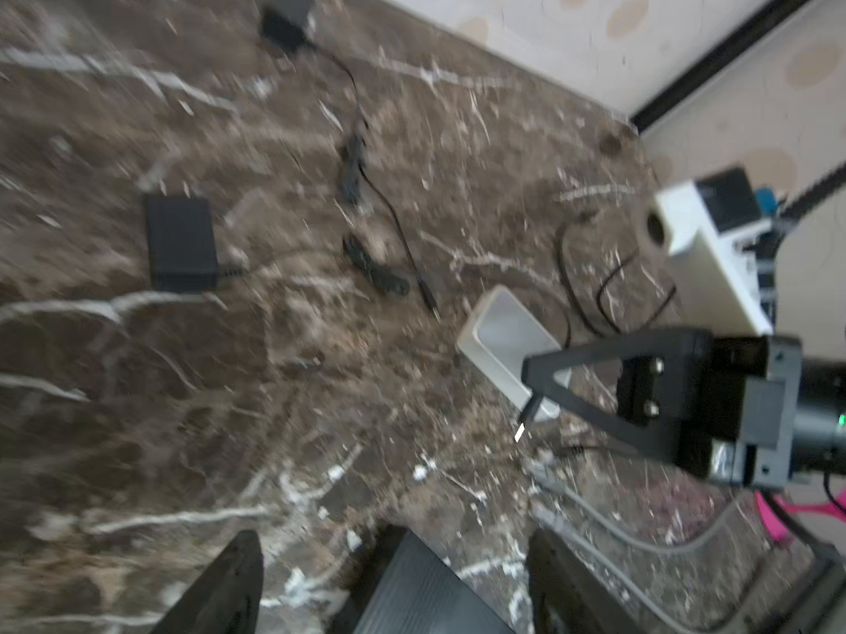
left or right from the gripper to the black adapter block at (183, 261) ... left
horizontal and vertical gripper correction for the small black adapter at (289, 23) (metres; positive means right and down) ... -0.084, -0.164
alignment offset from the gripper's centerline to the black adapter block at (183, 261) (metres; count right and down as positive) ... -0.125, -0.022
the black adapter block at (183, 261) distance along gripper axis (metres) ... 0.164
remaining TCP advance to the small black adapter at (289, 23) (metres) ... 0.338
